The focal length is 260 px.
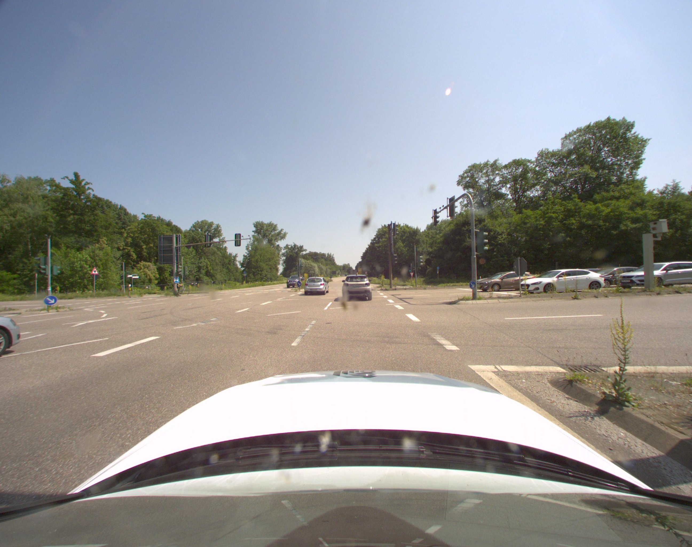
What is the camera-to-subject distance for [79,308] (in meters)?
18.0

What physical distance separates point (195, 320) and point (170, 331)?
1.81 metres

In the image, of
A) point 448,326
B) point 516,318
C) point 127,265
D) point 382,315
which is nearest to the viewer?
point 448,326

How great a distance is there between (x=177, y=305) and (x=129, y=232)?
61.2m

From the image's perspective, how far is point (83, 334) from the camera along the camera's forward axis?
7534 mm

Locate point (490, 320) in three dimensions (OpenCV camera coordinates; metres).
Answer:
(4.29, 1.46, 7.93)

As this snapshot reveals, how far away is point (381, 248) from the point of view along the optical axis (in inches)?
2512

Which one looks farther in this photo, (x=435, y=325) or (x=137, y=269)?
(x=137, y=269)

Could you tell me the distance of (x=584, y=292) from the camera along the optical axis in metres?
13.9

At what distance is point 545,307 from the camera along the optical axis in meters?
10.1

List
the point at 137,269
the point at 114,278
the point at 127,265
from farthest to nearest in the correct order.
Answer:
the point at 127,265
the point at 137,269
the point at 114,278

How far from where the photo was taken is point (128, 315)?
12007 millimetres

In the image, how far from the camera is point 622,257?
30.1 meters

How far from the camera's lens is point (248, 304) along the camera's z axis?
14357 millimetres

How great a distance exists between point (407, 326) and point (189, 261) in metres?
79.8

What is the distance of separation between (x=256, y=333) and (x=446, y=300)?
33.9 feet

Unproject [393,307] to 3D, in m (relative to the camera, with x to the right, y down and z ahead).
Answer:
(1.93, 1.58, 11.56)

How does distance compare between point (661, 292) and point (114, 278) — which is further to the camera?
point (114, 278)

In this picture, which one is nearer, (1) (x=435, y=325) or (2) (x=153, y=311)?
(1) (x=435, y=325)

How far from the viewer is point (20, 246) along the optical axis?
46.8 m

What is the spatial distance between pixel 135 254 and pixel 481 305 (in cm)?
8605

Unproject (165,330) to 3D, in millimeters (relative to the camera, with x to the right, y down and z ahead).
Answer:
(-5416, 1684, 7548)

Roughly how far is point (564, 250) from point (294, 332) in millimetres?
42741
